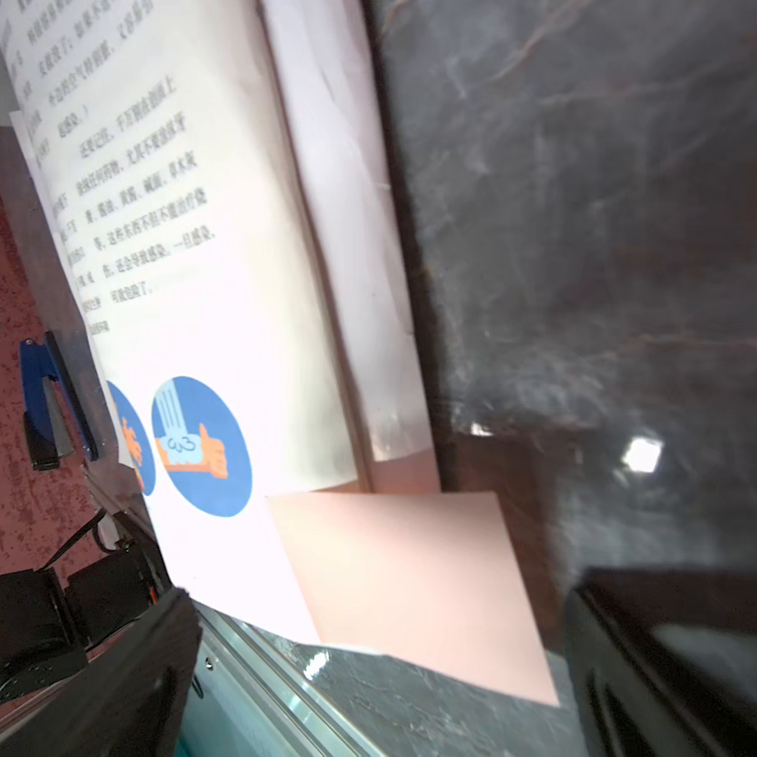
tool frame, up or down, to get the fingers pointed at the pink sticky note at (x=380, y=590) Down.
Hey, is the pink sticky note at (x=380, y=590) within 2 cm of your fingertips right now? No.
